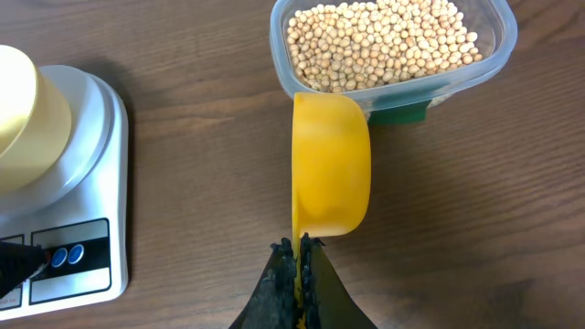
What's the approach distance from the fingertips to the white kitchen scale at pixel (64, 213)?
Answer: The axial distance from the jaws to the white kitchen scale is 13.0 centimetres.
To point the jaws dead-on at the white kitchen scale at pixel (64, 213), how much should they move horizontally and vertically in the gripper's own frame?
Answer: Aligning the claw with the white kitchen scale at pixel (64, 213) in the gripper frame takes 18.6 centimetres left and 6.7 centimetres down.
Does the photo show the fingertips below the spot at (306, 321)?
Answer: No.
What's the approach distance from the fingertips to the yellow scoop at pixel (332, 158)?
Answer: The axial distance from the jaws to the yellow scoop at pixel (332, 158) is 2.6 centimetres.
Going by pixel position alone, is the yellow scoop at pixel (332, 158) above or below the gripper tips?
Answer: The yellow scoop at pixel (332, 158) appears above the gripper tips in the image.
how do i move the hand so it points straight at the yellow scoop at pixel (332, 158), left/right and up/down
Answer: The alignment correction needed for the yellow scoop at pixel (332, 158) in the tool frame is 1.5 centimetres right and 2.8 centimetres up.
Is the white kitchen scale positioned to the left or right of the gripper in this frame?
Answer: Relative to the gripper, the white kitchen scale is on the left.
